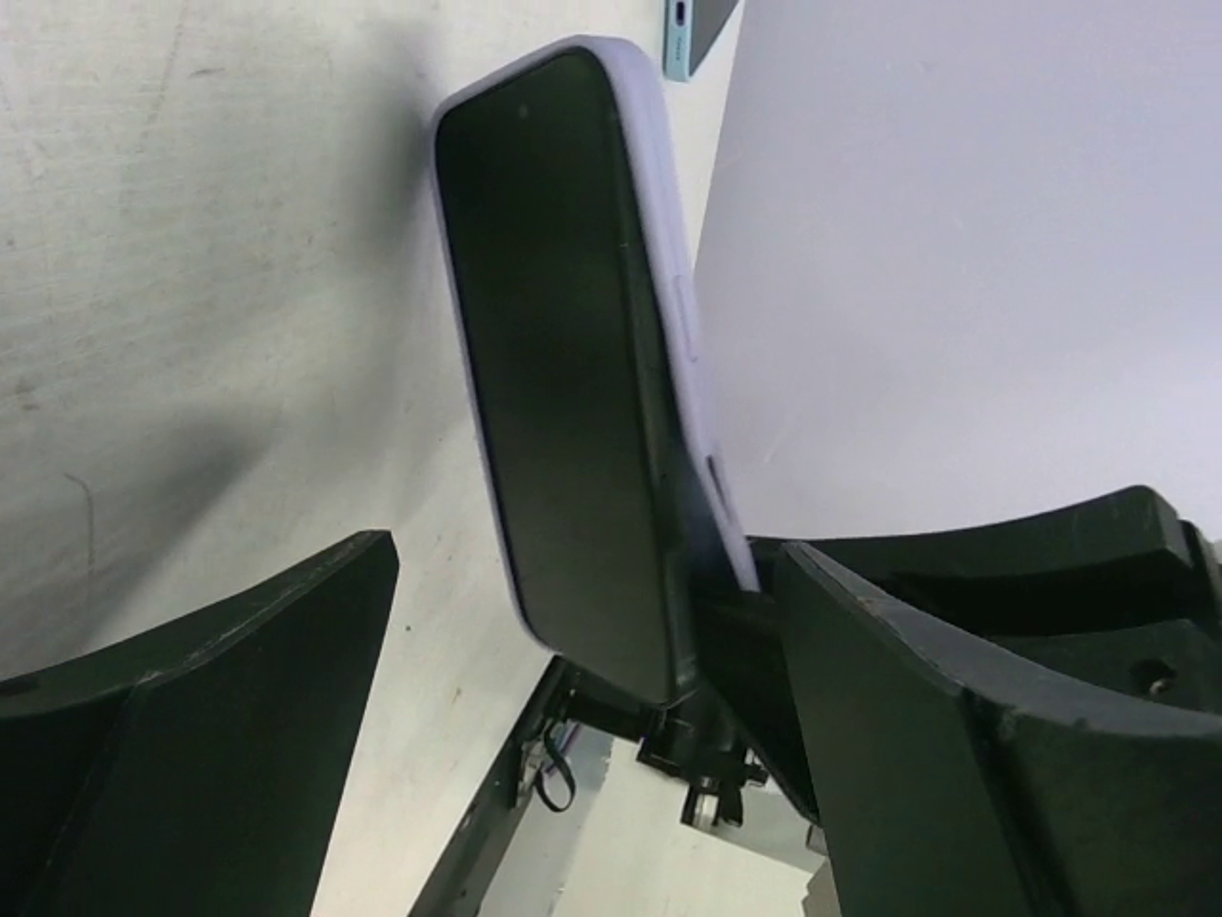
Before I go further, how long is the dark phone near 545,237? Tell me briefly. I'd put the dark phone near 545,237 at 14.7 cm.
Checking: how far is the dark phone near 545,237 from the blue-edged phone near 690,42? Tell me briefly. Just about 26.6 cm.
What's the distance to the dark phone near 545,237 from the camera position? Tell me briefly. About 15.9 cm from the camera.
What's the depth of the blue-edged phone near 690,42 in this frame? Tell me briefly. The camera is 36.4 cm from the blue-edged phone near 690,42.
